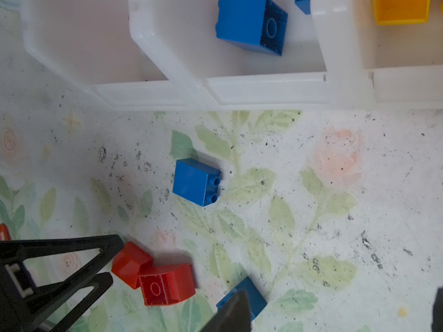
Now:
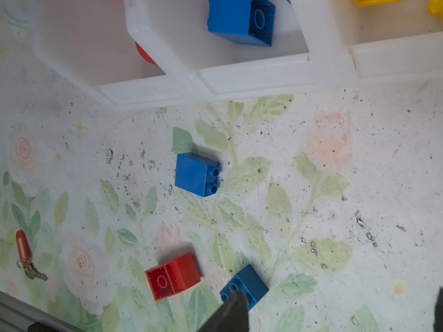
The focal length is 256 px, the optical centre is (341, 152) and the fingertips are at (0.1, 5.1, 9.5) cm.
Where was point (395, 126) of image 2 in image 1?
[407, 148]
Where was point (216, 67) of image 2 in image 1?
[224, 77]
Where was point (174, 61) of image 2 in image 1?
[180, 68]
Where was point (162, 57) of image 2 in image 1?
[167, 64]
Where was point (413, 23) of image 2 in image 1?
[433, 46]
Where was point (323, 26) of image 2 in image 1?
[344, 49]
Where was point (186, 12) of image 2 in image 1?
[193, 17]
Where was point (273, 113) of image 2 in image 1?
[280, 124]
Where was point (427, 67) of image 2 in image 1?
out of view
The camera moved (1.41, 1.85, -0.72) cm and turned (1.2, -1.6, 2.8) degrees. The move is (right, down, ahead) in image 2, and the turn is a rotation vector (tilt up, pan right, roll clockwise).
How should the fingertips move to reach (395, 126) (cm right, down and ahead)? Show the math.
Match in image 1: (407, 148)
Lens distortion: small
With the camera's turn undone = (407, 148) rotated by (-1.2, 1.6, -2.8) degrees = (415, 150)
Shift in y = 150 − 126 = 24 px
Pixels from centre = 150 − 152 = -2 px
Depth = (focal length × move down − pixels from centre × move ahead) ÷ shift = (256 × 1.85 − (-2) × (-0.72)) ÷ 24 = (473.6 − 1.44) ÷ 24 = 472.16 ÷ 24 = 19.7 cm
Right of the camera = (x − centre x) × depth ÷ focal length = (395 − 341) × 19.7 ÷ 256 = 4.2 cm
Down from the camera = (y − centre y) × depth ÷ focal length = (126 − 152) × 19.7 ÷ 256 = -2.0 cm
From the fingertips = (right, down, depth) − fingertips = (4.2, -2.0, 19.7) − (0.1, 5.1, 9.5) = (4.1, -7.1, 10.2) cm
If I closed now, would that point be between the fingertips? no
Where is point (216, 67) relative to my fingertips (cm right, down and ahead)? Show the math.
Match in image 1: (224, 77)
Lens distortion: small
With the camera's turn undone = (224, 77) rotated by (-1.2, 1.6, -2.8) degrees = (230, 89)
Shift in y = 89 − 67 = 22 px
Pixels from centre = 89 − 152 = -63 px
Depth = (focal length × move down − pixels from centre × move ahead) ÷ shift = (256 × 1.85 − (-63) × (-0.72)) ÷ 22 = (473.6 − 45.36) ÷ 22 = 428.24 ÷ 22 = 19.5 cm
Right of the camera ≈ -9.6 cm
Down from the camera ≈ -6.1 cm
From the fingertips = (right, down, depth) − fingertips = (-9.6, -6.1, 19.5) − (0.1, 5.1, 9.5) = (-9.7, -11.2, 10.0) cm
If I closed now, would that point be between the fingertips? no
